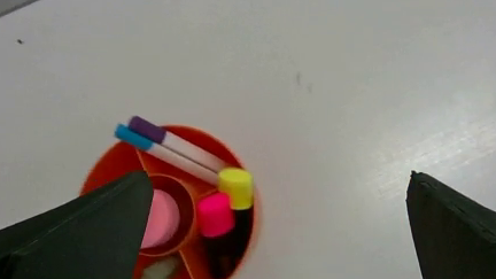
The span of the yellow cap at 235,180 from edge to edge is 0.026 meters.
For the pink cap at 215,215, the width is 0.026 meters.
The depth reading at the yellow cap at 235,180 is 0.338 meters.
